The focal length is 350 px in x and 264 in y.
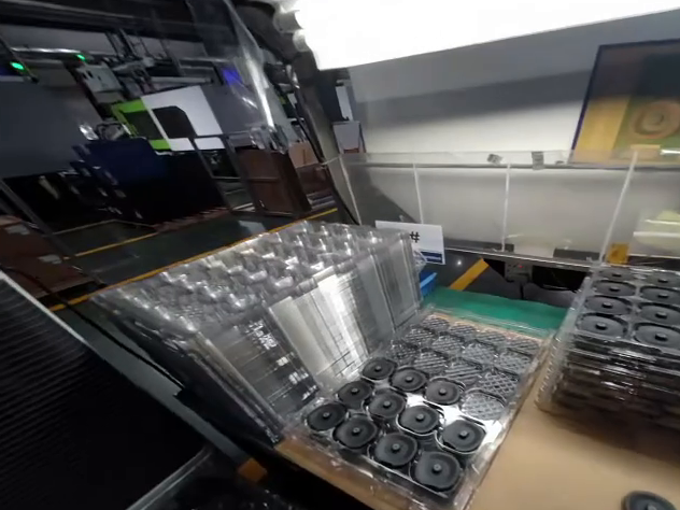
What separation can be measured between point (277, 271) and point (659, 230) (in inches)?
28.13

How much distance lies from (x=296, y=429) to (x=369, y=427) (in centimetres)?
12.5

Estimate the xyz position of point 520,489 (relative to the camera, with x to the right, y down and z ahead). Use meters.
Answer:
(0.236, 0.422, 0.362)

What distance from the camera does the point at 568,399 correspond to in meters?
0.466

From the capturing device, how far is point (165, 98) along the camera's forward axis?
7200 millimetres

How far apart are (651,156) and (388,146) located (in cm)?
54.6

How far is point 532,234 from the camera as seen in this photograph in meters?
0.732

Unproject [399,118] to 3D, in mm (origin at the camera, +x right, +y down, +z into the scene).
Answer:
(151, -418, 894)

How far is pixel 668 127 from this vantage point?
510mm

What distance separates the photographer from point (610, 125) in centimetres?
56.5

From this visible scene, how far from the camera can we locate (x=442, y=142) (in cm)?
78.7

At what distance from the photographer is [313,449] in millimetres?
514

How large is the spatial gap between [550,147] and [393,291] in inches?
18.60

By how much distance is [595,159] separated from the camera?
590 millimetres

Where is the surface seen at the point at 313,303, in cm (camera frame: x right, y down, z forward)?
(-4.0, 10.5, 56.5)

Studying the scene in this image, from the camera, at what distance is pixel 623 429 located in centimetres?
38.8

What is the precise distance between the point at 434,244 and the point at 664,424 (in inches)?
26.80
